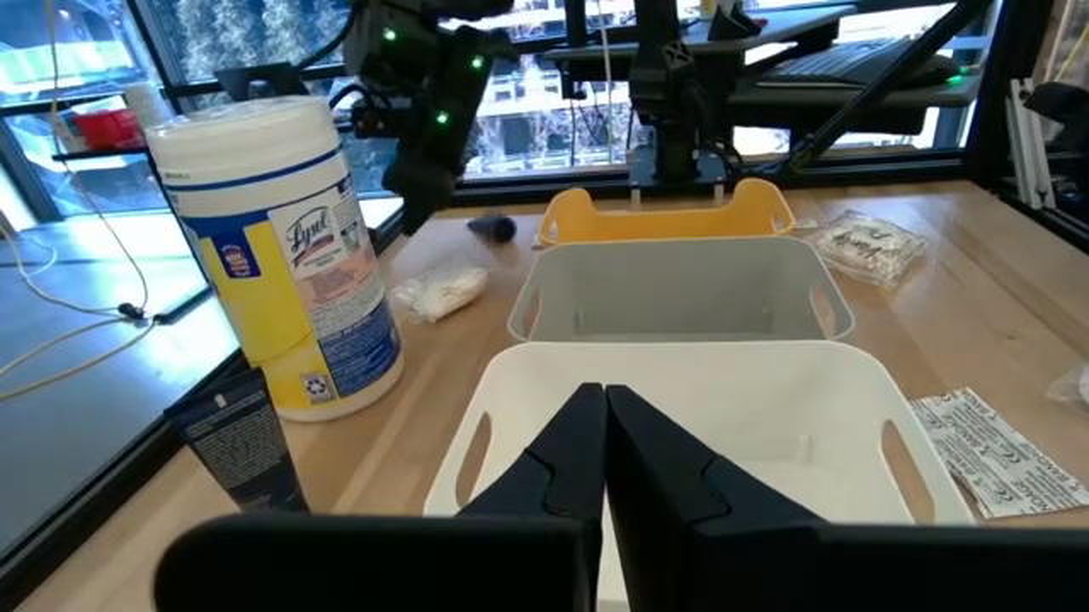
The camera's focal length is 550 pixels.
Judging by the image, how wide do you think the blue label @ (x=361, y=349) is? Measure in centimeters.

About 5.7 centimeters

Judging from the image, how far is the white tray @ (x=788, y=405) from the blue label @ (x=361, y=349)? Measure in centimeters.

About 28.2 centimeters

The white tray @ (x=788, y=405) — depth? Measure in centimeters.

About 28.9 centimeters

